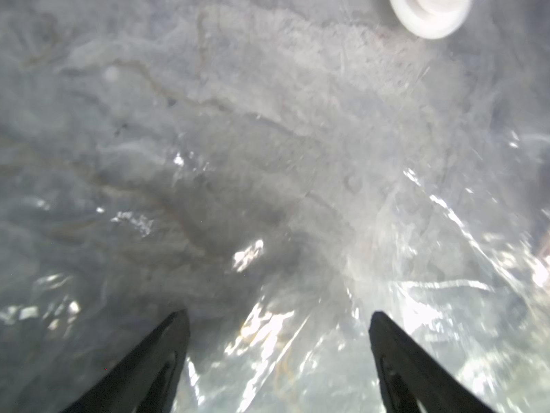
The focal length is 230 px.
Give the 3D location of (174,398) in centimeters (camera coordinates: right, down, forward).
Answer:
(-3.8, 6.8, 9.1)

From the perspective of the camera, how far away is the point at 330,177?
12.1 cm

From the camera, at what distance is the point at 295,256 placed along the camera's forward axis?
0.379 feet

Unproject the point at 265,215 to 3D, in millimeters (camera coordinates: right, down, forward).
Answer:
(-4, 4, 108)

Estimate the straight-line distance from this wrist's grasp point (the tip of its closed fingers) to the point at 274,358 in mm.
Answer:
28

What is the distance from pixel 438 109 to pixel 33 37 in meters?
0.207

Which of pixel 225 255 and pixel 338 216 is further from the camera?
pixel 338 216

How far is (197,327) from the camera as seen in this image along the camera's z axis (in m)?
0.099

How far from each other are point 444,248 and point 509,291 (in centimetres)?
11.0

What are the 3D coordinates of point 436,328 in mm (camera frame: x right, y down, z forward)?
(115, 81, 167)

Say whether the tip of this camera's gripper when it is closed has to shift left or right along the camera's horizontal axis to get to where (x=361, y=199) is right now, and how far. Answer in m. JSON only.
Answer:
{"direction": "right", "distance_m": 0.047}

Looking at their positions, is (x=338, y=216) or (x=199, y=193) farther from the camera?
(x=338, y=216)

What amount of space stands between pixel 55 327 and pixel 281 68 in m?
0.128

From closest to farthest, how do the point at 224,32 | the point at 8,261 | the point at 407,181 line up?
the point at 8,261
the point at 224,32
the point at 407,181

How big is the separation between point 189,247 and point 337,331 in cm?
9.2

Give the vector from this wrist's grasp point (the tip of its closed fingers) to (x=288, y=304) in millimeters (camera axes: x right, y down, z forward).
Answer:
(5, -2, 19)

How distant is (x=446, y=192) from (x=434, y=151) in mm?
30

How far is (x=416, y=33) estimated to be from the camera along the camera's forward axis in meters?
0.141

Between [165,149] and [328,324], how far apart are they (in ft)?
0.373

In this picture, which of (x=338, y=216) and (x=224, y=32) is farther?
(x=338, y=216)

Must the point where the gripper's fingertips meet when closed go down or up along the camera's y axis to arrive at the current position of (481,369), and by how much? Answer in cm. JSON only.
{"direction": "down", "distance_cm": 8.2}

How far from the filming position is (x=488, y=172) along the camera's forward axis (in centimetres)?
18.5

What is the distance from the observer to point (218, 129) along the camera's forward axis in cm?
9.7

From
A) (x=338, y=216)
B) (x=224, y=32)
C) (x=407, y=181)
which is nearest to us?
(x=224, y=32)

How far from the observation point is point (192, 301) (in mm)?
97

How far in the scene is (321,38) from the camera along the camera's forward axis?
4.48 inches

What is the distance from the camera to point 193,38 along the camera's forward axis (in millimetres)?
91
